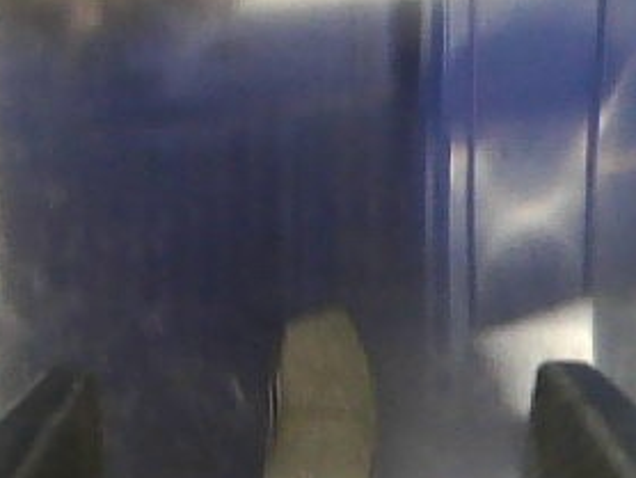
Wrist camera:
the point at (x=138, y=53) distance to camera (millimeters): 555
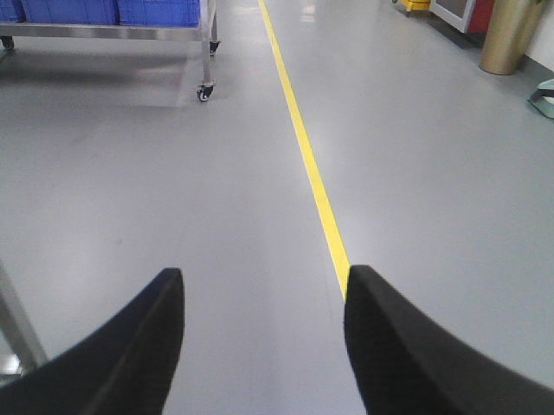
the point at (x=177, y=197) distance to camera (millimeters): 1729
